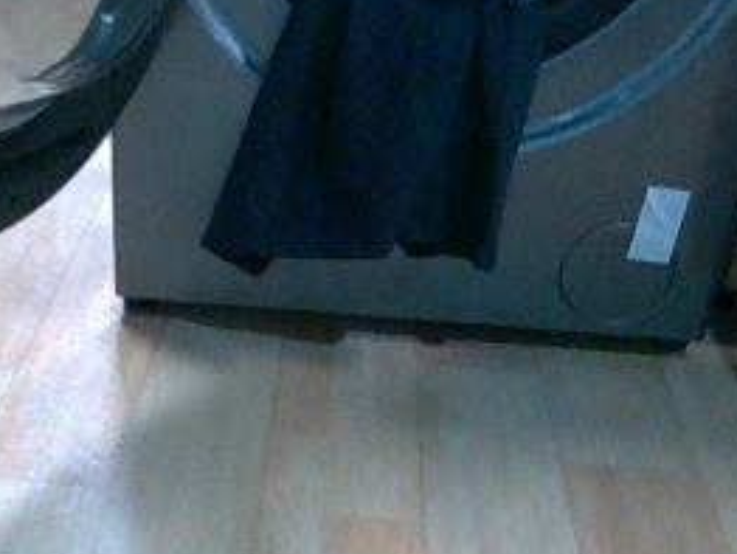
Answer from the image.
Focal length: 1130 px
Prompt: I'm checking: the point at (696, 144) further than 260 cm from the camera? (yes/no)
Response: No.

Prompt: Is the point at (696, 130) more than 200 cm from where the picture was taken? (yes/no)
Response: No.

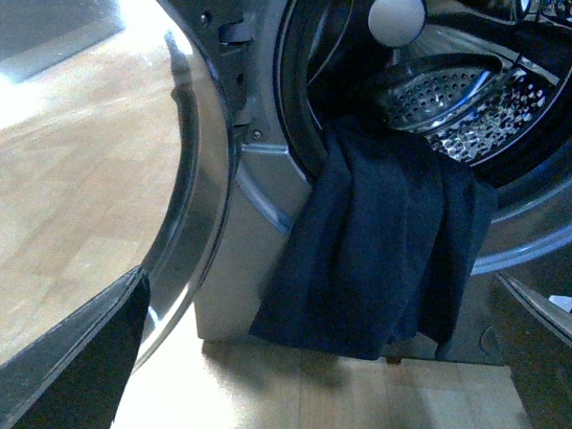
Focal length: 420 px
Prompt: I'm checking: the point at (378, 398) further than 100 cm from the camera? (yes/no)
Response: No.

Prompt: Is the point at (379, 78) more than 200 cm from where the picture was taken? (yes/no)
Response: No.

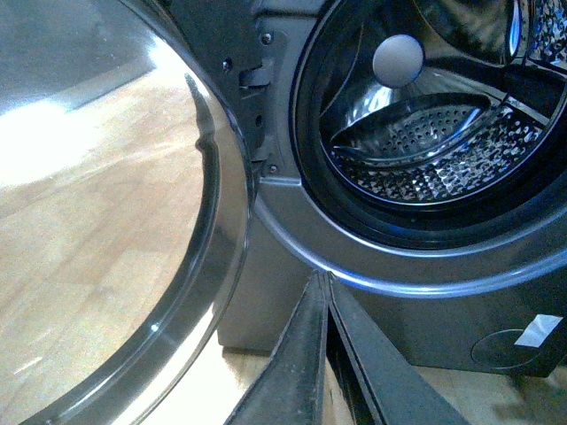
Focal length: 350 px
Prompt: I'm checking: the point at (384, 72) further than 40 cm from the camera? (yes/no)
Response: Yes.

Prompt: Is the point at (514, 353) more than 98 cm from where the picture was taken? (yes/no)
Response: No.

